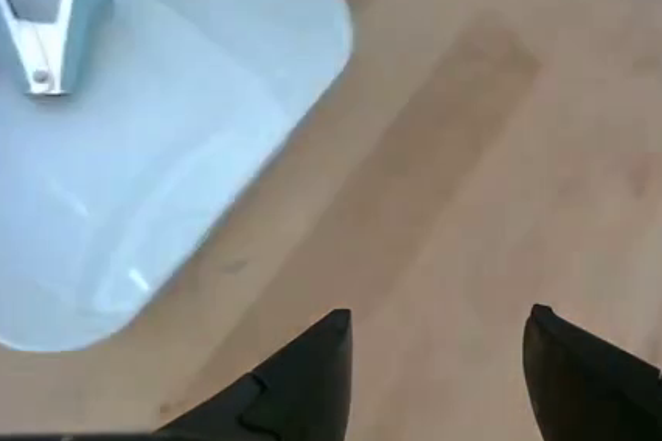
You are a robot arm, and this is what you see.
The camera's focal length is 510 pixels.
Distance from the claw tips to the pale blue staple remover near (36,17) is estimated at 21.1 cm.
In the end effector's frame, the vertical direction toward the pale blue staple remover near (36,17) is up.
